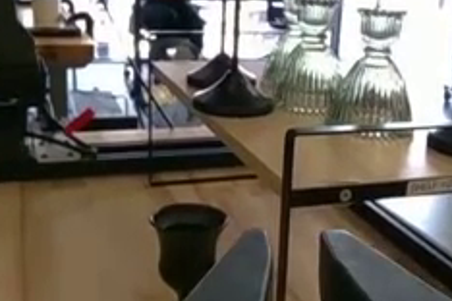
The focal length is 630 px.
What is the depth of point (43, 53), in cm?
166.2
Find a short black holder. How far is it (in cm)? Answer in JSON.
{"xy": [188, 224], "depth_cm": 26.3}
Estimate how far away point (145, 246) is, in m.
0.60
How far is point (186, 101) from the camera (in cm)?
56.6
